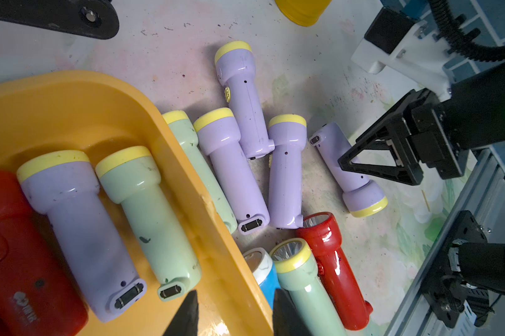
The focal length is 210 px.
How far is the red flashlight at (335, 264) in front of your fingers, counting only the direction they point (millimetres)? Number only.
99
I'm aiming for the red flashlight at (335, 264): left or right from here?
right
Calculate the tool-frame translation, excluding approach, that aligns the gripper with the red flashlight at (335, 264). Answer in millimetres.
109 right / 97 down
